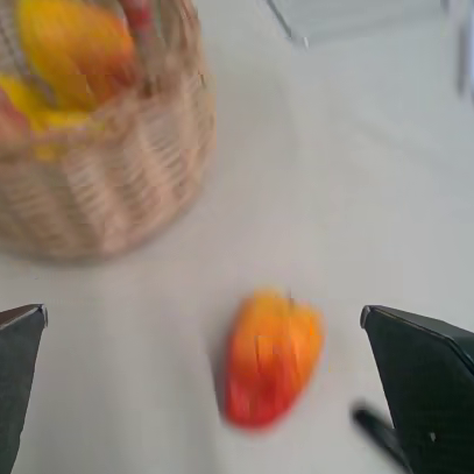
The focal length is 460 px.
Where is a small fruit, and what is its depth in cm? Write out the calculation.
Position in the image: (276, 340)
Endpoints: (247, 427), (290, 299)
Span in the image = √((290 - 247)² + (427 - 299)²) = 135 px
True span ≈ 6.9 cm
Depth = focal length · true span / span in the image = 460 · 6.9 / 135 = 23.5 cm
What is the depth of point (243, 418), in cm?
23.1
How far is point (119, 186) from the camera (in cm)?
25.2
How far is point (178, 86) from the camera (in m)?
0.236
